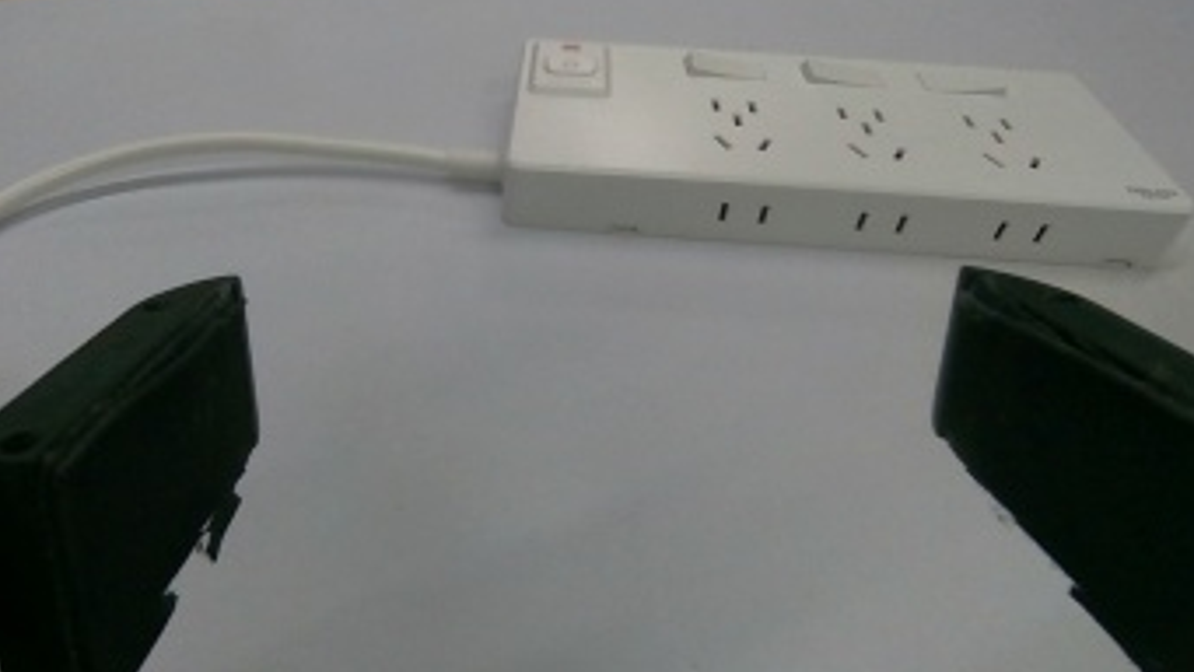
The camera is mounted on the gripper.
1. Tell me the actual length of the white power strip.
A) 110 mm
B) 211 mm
B
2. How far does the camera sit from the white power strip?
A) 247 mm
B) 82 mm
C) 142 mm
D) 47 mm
A
